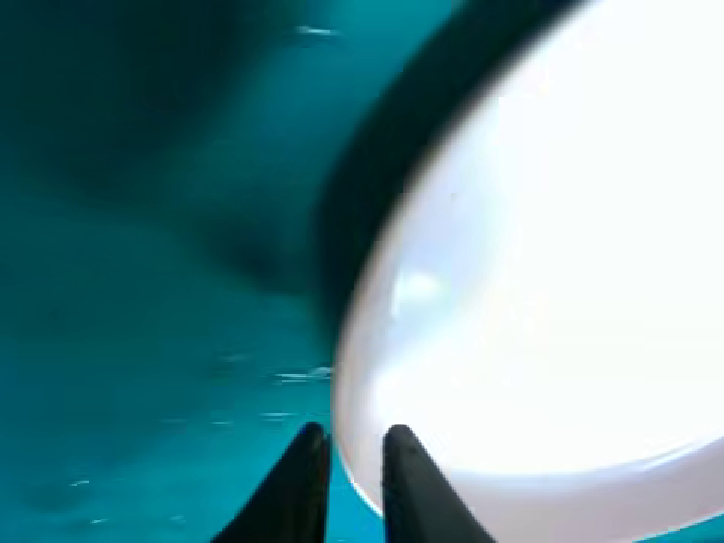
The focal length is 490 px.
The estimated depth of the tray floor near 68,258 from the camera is 0.09 meters.
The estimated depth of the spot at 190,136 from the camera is 0.08 meters.
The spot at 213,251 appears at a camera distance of 0.10 meters.
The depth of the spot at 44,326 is 0.10 meters.
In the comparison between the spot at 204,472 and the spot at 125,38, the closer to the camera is the spot at 125,38.
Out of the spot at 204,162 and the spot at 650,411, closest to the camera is the spot at 204,162.
